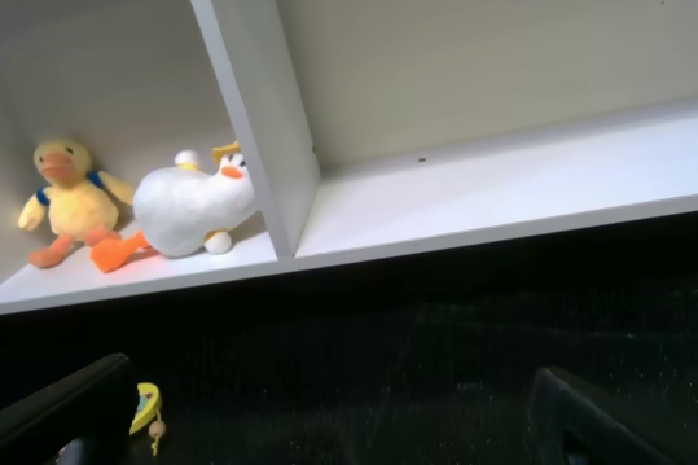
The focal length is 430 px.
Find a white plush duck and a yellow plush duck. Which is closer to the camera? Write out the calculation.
White plush duck: pixel (192, 205), depth ~ 34.1 cm
Yellow plush duck: pixel (74, 197), depth ~ 42.9 cm
Comparison: 34.1 < 42.9
Closer to the camera: white plush duck
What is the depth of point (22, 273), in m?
0.418
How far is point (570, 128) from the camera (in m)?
0.440
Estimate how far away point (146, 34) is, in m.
0.402
